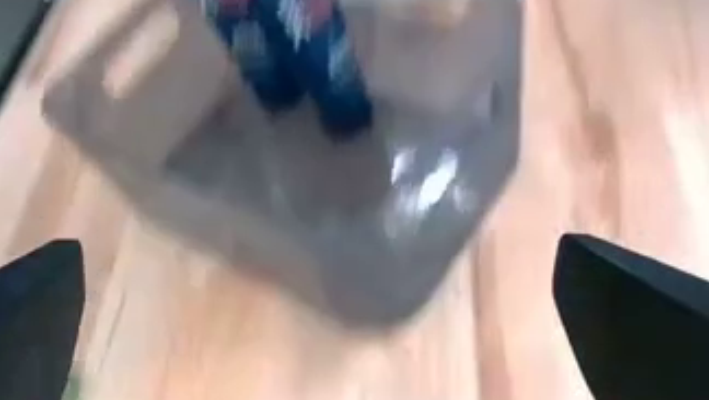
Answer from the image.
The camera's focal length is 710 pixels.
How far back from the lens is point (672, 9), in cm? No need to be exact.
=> 37 centimetres
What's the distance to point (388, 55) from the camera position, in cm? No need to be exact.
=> 35 centimetres
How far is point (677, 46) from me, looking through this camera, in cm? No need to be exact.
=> 35 centimetres
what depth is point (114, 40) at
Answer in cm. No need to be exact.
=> 35 centimetres
